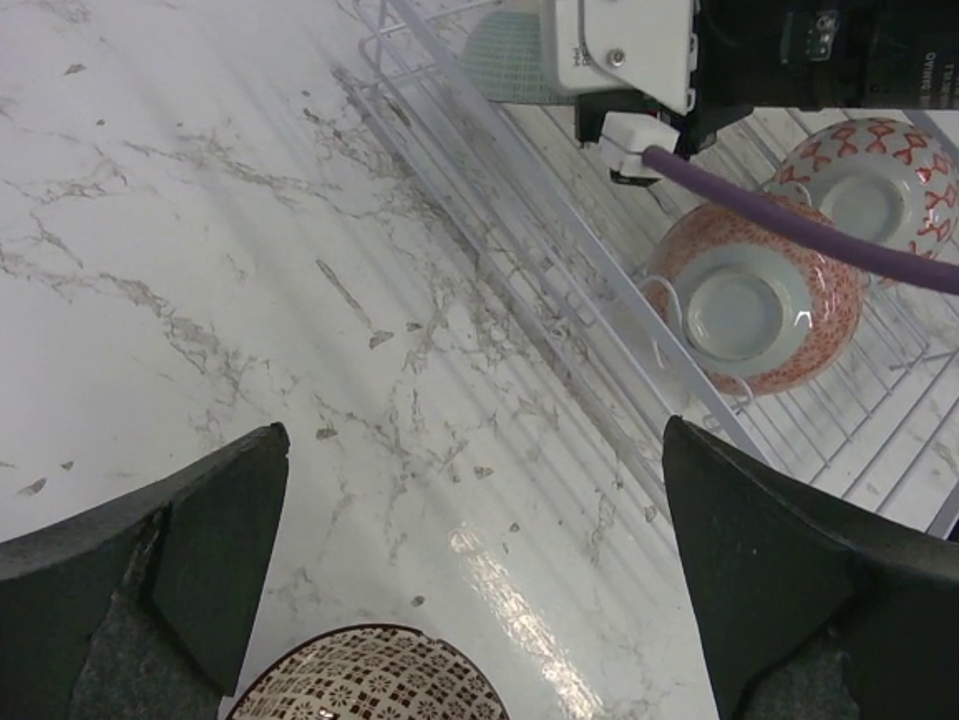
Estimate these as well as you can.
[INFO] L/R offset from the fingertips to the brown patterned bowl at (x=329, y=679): 5.4 cm to the left.
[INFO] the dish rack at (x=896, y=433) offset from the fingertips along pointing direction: 17.2 cm.
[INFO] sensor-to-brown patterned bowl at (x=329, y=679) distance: 23.8 cm.
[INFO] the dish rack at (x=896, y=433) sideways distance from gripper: 30.2 cm to the right.
